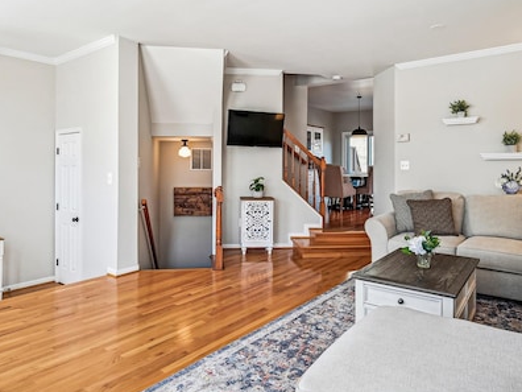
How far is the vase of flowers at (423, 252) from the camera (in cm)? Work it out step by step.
Edge pixels: (431, 232), (417, 265)
Physical span: about 27.8 cm
Apparent span = sqrt((431 - 417)^2 + (265 - 232)^2) = 36 px
Focal length: about 360 px
Distance from the camera = focal length * physical span / apparent span = 360 * 27.8 / 36 = 278.0 cm
